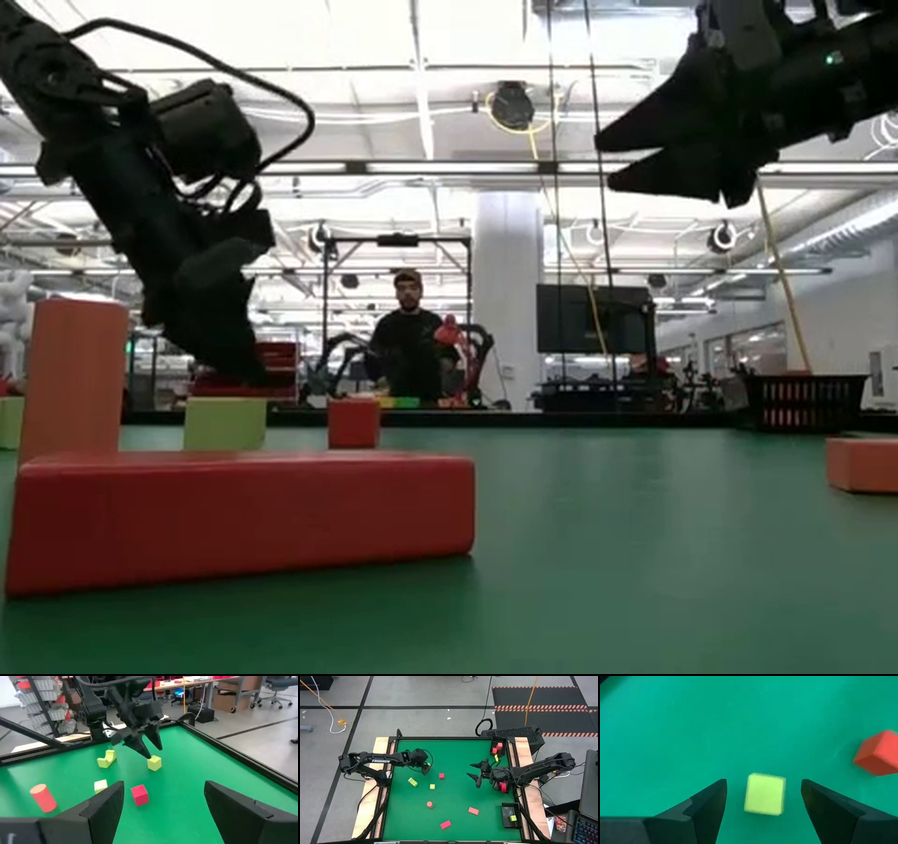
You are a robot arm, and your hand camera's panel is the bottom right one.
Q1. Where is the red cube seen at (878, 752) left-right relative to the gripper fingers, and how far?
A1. right: 0.103 m

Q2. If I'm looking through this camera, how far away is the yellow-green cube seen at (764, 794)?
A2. about 0.125 m

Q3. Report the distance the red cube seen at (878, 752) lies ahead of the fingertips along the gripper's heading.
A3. about 0.030 m

